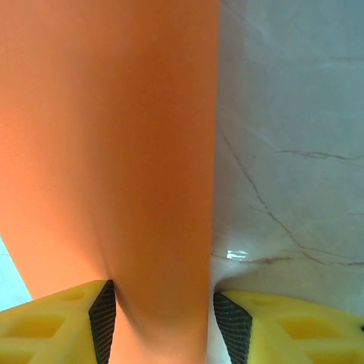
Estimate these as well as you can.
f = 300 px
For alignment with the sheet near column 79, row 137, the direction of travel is left.
